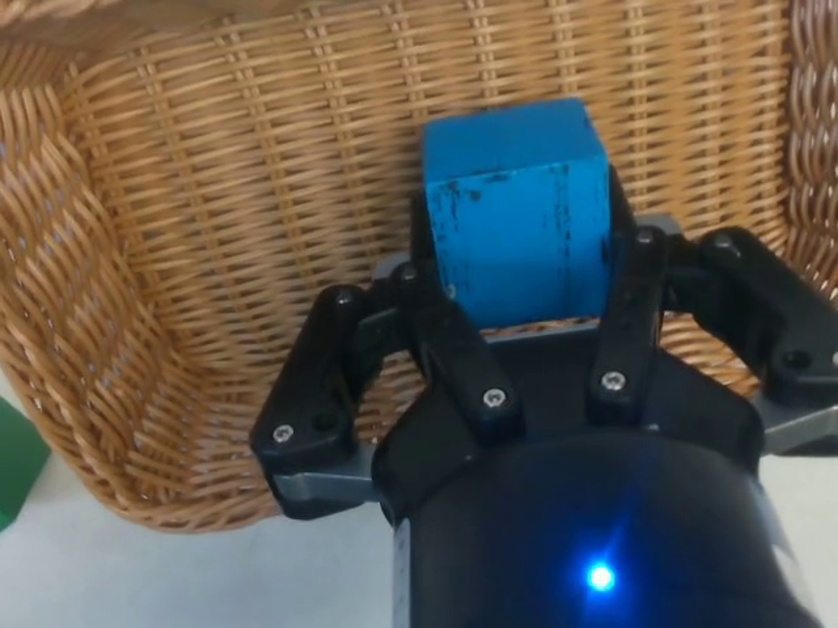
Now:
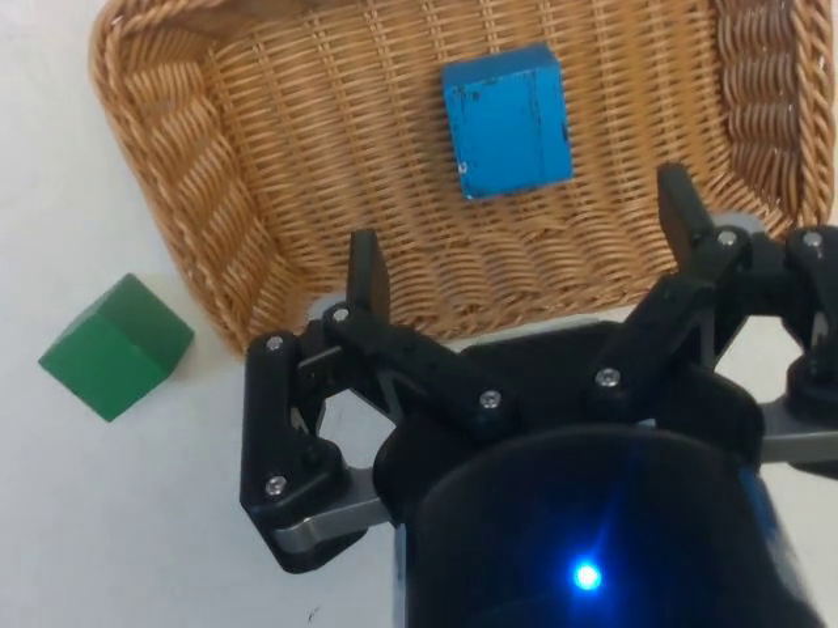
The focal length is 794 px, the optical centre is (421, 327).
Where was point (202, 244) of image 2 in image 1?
[54, 358]
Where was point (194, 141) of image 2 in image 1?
[44, 203]
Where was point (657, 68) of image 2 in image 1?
[706, 130]
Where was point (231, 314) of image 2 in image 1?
[98, 453]
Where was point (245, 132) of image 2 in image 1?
[124, 188]
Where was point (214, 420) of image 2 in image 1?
[81, 550]
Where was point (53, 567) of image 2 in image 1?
out of view
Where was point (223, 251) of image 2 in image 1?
[87, 362]
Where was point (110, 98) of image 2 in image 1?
out of view
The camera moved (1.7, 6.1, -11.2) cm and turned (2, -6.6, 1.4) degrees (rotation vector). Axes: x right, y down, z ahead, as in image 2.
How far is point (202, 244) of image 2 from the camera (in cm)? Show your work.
In image 1: (54, 358)
Lens distortion: small
Without the rotation = (54, 358) rotated by (-2, 6.6, -1.4) degrees = (160, 391)
Parallax in y = 391 − 244 = 147 px
Pixels from centre = 391 − 327 = 64 px
Depth = (focal length × move down − pixels from centre × move ahead) / parallax = (794 × 6.1 − 64 × (-11.2)) / 147 = (4843.4 − (-716.8)) / 147 = 5560.2 / 147 = 37.8 cm
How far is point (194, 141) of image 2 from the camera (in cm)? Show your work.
In image 1: (44, 203)
Lens distortion: small
Without the rotation = (44, 203) rotated by (-2, 6.6, -1.4) degrees = (150, 244)
Parallax in y = 244 − 141 = 103 px
Pixels from centre = 244 − 327 = -83 px
Depth = (focal length × move down − pixels from centre × move ahead) / parallax = (794 × 6.1 − (-83) × (-11.2)) / 103 = (4843.4 − 929.6) / 103 = 3913.8 / 103 = 38.0 cm
